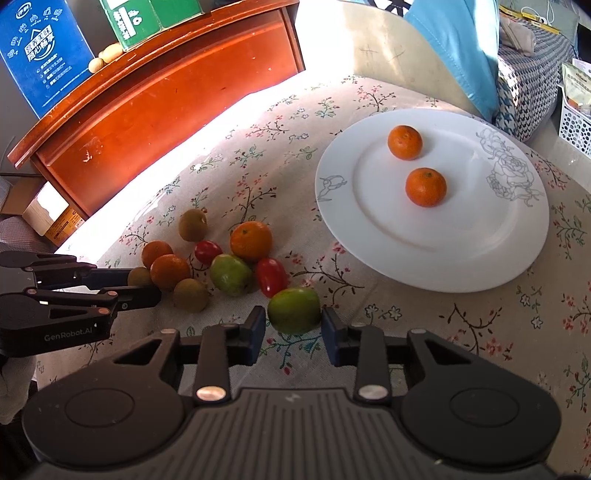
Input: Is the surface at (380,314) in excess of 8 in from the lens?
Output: No
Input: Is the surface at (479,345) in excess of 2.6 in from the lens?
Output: Yes
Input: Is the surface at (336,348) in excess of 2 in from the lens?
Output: Yes
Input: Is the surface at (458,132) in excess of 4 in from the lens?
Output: Yes
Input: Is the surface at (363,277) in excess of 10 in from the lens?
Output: No
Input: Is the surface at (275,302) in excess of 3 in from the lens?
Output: Yes
